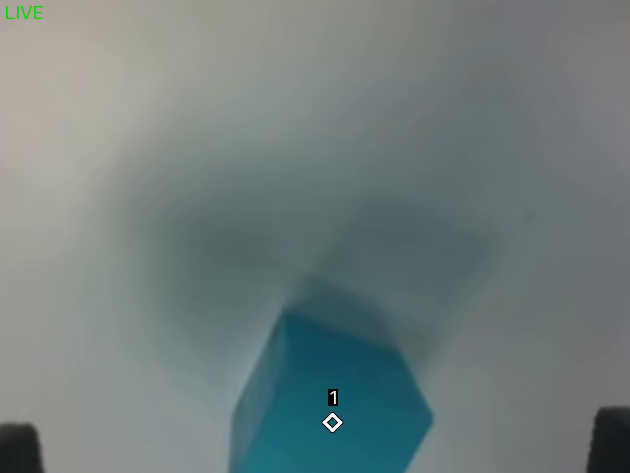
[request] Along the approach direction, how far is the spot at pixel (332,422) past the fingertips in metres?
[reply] 0.038 meters
